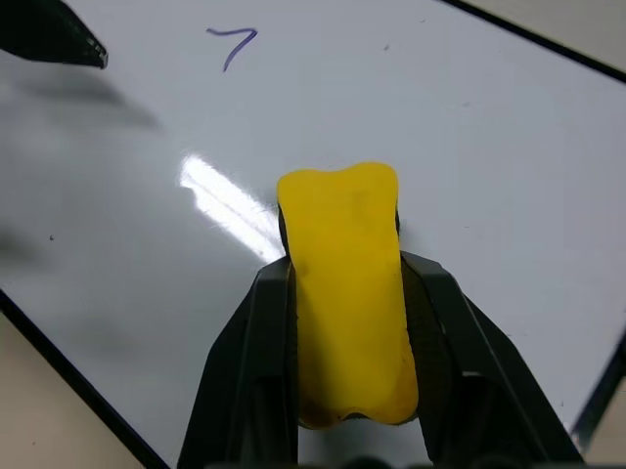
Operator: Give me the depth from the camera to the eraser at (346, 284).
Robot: 0.093 m
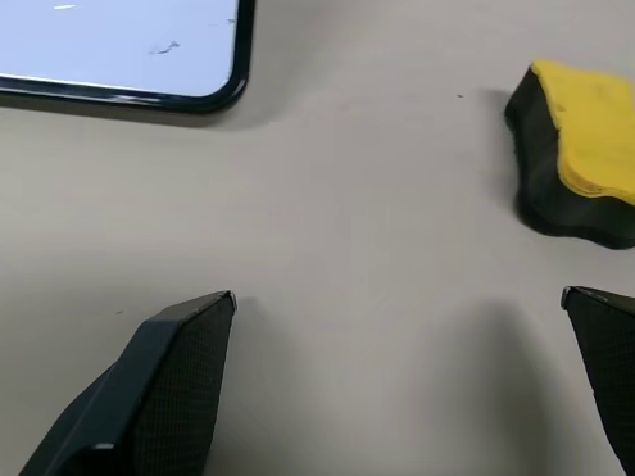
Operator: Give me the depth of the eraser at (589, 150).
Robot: 0.128 m
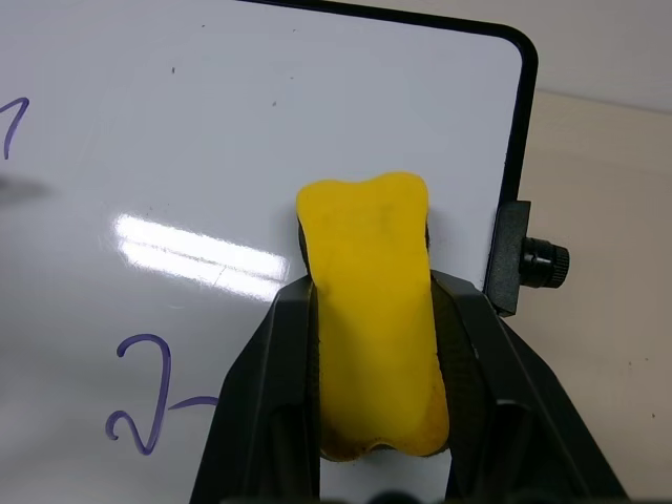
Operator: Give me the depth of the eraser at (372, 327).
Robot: 0.093 m
